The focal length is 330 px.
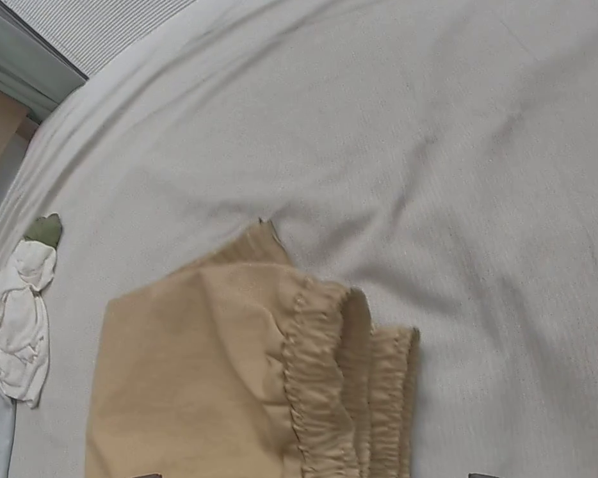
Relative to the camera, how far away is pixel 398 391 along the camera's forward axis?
13.8 cm

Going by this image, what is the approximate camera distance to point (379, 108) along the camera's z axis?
274 mm

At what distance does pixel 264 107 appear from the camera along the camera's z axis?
35.6 centimetres

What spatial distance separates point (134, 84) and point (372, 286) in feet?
2.389

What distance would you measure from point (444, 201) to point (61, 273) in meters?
0.495

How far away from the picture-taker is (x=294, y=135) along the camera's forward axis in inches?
12.02

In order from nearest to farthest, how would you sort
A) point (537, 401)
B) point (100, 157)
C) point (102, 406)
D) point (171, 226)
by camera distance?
point (537, 401)
point (102, 406)
point (171, 226)
point (100, 157)

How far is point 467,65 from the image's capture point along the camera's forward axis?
0.259 metres

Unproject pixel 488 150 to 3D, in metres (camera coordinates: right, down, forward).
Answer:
(0.126, -0.064, 0.206)

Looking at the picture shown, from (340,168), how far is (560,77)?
0.637ft

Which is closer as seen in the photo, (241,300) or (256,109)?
(241,300)

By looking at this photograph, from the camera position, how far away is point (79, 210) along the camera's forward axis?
0.483 m

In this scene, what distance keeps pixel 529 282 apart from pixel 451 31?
0.274 metres

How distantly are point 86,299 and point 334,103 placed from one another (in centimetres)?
34.8

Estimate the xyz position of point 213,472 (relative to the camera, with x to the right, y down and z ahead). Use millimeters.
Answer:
(-51, 130, 156)

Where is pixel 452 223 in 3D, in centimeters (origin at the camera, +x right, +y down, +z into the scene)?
(9.1, -1.2, 18.9)

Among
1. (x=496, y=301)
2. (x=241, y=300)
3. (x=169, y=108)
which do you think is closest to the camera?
(x=496, y=301)

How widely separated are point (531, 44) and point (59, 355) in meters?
0.596

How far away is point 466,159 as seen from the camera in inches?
8.26

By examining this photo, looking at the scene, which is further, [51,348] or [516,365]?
[51,348]

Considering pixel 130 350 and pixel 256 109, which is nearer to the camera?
pixel 130 350

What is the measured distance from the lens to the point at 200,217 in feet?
1.016

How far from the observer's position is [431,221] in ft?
0.644
